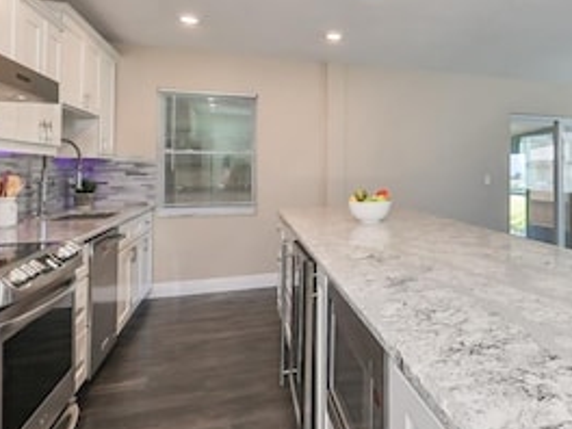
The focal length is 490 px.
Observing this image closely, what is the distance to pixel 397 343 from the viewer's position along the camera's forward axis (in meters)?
1.00

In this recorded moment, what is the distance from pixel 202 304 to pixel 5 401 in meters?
2.83

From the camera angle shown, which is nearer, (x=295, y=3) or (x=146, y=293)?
(x=295, y=3)

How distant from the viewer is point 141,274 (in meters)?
4.72

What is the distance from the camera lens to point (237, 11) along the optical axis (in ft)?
11.9

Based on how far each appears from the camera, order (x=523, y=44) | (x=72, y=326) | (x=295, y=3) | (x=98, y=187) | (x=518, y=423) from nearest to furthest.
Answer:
(x=518, y=423) < (x=72, y=326) < (x=295, y=3) < (x=523, y=44) < (x=98, y=187)

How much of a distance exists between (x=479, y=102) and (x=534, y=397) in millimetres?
5455

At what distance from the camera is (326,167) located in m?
5.34

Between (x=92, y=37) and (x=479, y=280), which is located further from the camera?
(x=92, y=37)

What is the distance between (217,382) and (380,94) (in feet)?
11.4

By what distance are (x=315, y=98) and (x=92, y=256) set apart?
9.68ft

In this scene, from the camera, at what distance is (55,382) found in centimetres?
249

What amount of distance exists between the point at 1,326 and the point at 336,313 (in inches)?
43.4

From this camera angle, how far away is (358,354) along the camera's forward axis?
1379 mm

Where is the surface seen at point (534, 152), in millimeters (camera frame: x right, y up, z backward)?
(3289, 808, -5849)

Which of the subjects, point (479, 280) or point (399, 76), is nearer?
point (479, 280)

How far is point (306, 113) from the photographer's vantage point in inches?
208

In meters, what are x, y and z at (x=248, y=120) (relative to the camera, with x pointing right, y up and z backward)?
(-0.31, 1.01, -5.33)

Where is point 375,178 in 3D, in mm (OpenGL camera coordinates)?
(1067, 419, -5468)

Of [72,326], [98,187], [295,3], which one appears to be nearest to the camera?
[72,326]

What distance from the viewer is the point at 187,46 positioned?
493 cm

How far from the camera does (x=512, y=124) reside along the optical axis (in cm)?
568

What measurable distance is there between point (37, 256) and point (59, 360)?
500 millimetres
